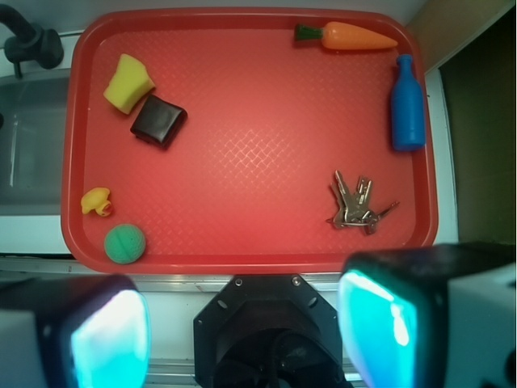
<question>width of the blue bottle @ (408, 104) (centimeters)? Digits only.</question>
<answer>3.3</answer>
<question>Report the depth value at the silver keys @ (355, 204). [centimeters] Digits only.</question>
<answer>29.2</answer>
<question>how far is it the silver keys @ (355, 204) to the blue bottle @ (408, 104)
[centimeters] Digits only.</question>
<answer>12.3</answer>
